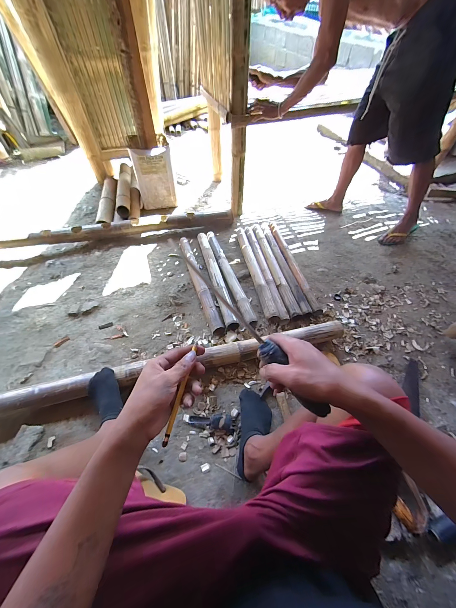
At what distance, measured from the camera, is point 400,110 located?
0.985m

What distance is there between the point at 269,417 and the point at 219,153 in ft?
5.530

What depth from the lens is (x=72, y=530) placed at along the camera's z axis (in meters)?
0.221

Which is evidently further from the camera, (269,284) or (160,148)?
(160,148)

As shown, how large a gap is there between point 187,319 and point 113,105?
4.654ft

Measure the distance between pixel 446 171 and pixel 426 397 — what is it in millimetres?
2052

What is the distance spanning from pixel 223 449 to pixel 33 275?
1.246 meters

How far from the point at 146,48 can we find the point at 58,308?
4.432 feet

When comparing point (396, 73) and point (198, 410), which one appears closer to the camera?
point (198, 410)

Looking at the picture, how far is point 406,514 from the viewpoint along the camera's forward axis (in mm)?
561

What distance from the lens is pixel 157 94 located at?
1394 millimetres

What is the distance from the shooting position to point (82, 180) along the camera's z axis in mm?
2075

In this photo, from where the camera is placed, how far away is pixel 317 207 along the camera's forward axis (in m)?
1.534

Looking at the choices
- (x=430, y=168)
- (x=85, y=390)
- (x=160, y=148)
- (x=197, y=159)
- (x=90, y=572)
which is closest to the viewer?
(x=90, y=572)

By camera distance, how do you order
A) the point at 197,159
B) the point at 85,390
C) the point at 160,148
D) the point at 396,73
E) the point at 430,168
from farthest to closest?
the point at 197,159 → the point at 160,148 → the point at 430,168 → the point at 396,73 → the point at 85,390

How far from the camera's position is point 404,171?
1771 millimetres

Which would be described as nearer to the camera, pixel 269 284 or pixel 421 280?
pixel 269 284

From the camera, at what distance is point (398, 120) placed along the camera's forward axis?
3.301 feet

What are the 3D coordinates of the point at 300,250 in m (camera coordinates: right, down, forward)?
(0.408, -0.298, 1.284)

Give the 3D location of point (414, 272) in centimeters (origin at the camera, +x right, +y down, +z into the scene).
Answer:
(96.7, -16.2, 118.8)

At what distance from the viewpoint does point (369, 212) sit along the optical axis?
150.7cm

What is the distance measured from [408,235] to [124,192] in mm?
1731

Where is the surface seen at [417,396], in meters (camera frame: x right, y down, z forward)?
(0.653, 0.320, 0.794)
